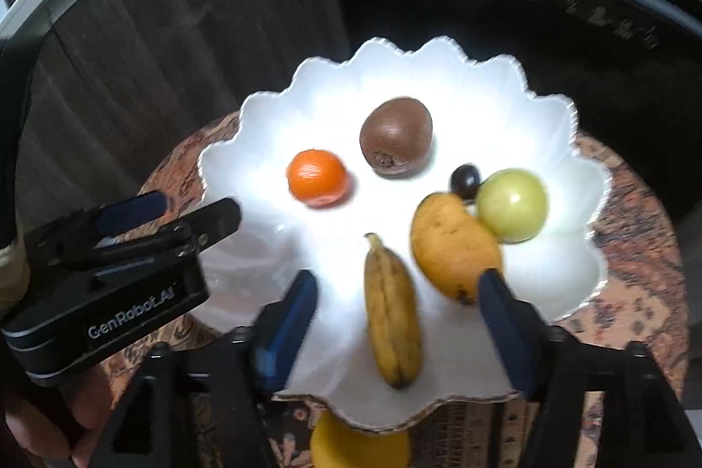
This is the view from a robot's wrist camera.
**If you numbered the banana and the green round fruit @ (511, 202) from right to left, which would get number 1: the banana or the green round fruit @ (511, 202)?**
the green round fruit

**In a mirrored copy of this image, which would be further left, the orange @ (317, 178) or the green round fruit @ (511, 202)?**
the green round fruit

**If you index the photo as a matrix with rows counted from the top, does the banana sit in a later row than the small dark fruit @ (465, 180)?**
yes

**Starting at the middle of the photo, does the path to the small dark fruit @ (465, 180) head towards or away from the left border?**
away from

